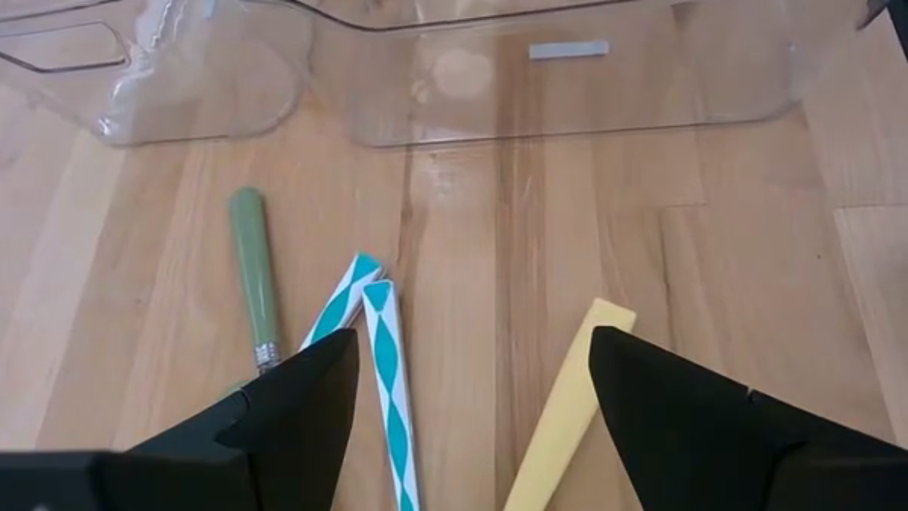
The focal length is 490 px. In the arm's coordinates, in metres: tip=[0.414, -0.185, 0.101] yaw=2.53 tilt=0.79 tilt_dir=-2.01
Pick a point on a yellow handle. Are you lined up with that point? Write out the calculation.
Yellow handle: at (563, 425)
Spot straight below the gripper: (495, 418)
Offset right in the picture ≈ 0.027 m
Offset up in the picture ≈ -0.003 m
Picture right, in the arm's axes = (cos(yaw), sin(yaw)) = (cos(2.53), sin(2.53)) = (-0.819, 0.574)
Picture up, in the arm's axes = (-sin(yaw), cos(yaw)) = (-0.574, -0.819)
Move = offset right · picture right + offset up · picture up = 0.027 · (-0.819, 0.574) + (-0.003) · (-0.574, -0.819) = (-0.020, 0.018) m
Goal = tip + move = (0.414, -0.185) + (-0.020, 0.018) = (0.394, -0.167) m
Distance to move = √((-0.020)² + 0.018²) = 0.027 m
Lined up (within 0.02 m)? 0.027 ≥ 0.02, so no
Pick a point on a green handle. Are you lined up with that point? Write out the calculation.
Green handle: at (252, 273)
Spot straight below the gripper: (495, 418)
Offset right in the picture ≈ -0.119 m
Offset up in the picture ≈ 0.074 m
Picture right, in the arm's axes = (cos(yaw), sin(yaw)) = (cos(2.53), sin(2.53)) = (-0.819, 0.574)
Picture up, in the arm's axes = (-sin(yaw), cos(yaw)) = (-0.574, -0.819)
Move = offset right · picture right + offset up · picture up = -0.119 · (-0.819, 0.574) + 0.074 · (-0.574, -0.819) = (0.055, -0.129) m
Goal = tip + move = (0.414, -0.185) + (0.055, -0.129) = (0.469, -0.314) m
Distance to move = √(0.055² + (-0.129)²) = 0.140 m
Lined up (within 0.02 m)? 0.140 ≥ 0.02, so no
